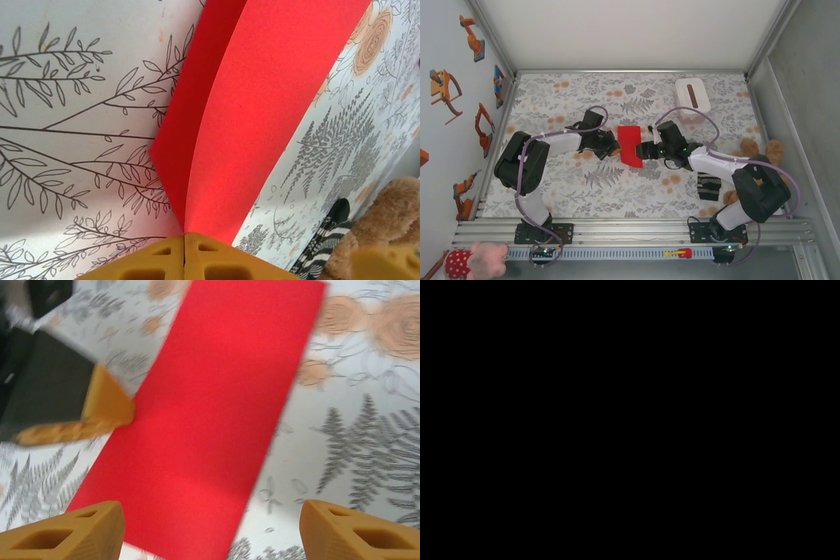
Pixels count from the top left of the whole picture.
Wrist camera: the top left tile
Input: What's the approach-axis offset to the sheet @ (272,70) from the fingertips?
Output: 4.5cm
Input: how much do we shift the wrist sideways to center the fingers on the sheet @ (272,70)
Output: Right: 3.4cm
